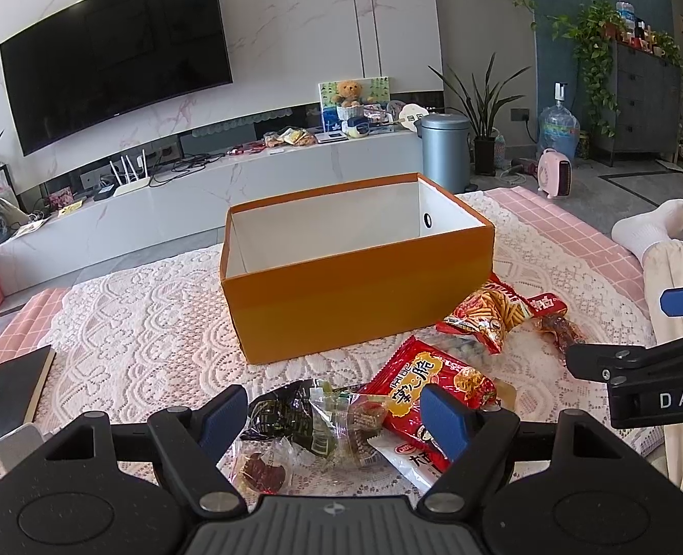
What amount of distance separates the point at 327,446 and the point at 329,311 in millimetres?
138

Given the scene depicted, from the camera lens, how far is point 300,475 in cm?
29.2

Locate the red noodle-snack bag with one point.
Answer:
[434, 377]

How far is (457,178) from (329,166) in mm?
629

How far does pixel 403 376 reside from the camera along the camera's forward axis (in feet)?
1.053

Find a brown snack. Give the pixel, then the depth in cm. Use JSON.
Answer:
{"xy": [262, 470], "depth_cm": 26.9}

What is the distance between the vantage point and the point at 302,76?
69.98 inches

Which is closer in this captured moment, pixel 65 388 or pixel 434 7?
pixel 65 388

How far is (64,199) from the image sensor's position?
5.498 ft

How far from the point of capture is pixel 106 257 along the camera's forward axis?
1.686 metres

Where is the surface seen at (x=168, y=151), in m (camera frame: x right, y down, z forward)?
(-0.892, -0.666, 1.776)

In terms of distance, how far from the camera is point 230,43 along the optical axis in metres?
1.579

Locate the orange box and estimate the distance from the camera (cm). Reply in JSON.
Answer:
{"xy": [358, 286], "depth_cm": 38.1}

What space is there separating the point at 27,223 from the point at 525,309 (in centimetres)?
228.8

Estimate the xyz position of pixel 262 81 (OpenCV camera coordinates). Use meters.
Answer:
(-0.394, -1.001, 1.730)

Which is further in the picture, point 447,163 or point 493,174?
point 493,174

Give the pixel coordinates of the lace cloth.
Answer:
(137, 327)

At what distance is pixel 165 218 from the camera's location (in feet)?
5.573

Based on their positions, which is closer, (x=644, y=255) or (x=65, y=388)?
(x=65, y=388)

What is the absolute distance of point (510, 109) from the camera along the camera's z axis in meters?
2.170

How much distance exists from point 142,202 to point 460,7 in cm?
205.0
